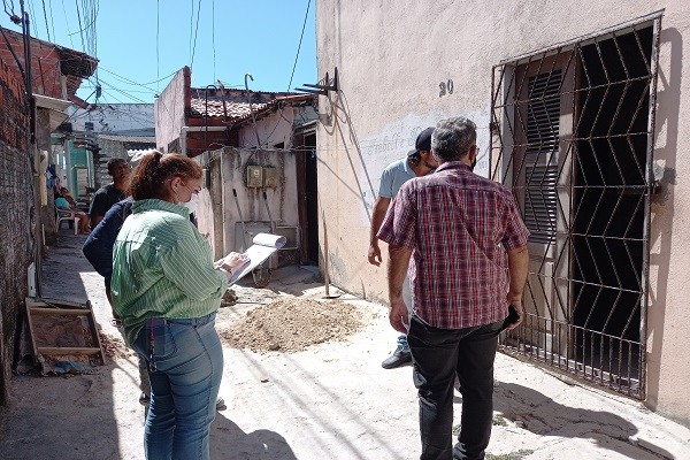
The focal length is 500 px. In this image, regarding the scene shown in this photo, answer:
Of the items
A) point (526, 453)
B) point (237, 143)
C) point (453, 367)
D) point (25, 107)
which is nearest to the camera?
point (453, 367)

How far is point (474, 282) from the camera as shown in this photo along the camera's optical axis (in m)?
2.14

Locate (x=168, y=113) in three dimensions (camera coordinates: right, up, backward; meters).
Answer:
(-5.30, 3.50, -14.86)

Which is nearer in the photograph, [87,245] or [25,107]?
[87,245]

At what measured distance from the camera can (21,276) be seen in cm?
450

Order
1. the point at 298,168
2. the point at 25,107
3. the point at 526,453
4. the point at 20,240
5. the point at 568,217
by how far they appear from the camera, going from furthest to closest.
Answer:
1. the point at 298,168
2. the point at 25,107
3. the point at 20,240
4. the point at 568,217
5. the point at 526,453

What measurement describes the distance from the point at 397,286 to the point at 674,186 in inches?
70.0

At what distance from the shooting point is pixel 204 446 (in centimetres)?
209

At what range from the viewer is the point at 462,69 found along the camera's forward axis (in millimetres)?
4359

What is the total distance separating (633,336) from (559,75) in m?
2.65

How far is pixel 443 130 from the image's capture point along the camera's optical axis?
224 centimetres

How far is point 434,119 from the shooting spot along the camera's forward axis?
4.77 meters

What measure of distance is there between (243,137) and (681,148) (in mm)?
10774

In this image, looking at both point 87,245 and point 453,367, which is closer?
point 453,367

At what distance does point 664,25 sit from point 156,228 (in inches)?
115

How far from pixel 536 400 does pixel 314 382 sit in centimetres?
157

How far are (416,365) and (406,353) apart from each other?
5.49ft

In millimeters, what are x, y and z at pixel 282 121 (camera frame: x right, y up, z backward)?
(-1244, 2158, -9828)

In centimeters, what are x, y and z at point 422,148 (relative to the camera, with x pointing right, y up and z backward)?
(51, 54, -327)

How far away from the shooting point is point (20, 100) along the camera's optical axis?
522 centimetres

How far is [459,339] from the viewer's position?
2.20 metres

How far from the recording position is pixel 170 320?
75.1 inches

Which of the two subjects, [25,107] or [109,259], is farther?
[25,107]
